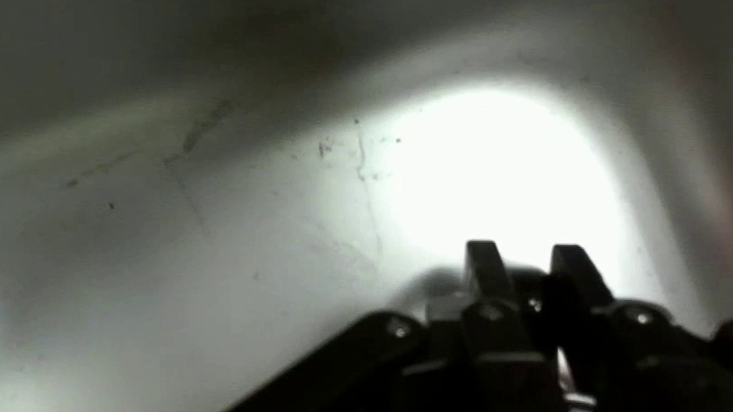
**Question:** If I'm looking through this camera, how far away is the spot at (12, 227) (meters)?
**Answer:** 0.227 meters

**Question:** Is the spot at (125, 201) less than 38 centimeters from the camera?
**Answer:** yes

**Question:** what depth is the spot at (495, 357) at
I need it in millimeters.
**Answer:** 105 millimeters

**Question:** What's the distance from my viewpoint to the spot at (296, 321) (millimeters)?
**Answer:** 243 millimeters

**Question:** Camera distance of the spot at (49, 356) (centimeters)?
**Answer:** 23.0 centimeters

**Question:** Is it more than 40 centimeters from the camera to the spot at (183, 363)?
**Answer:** no

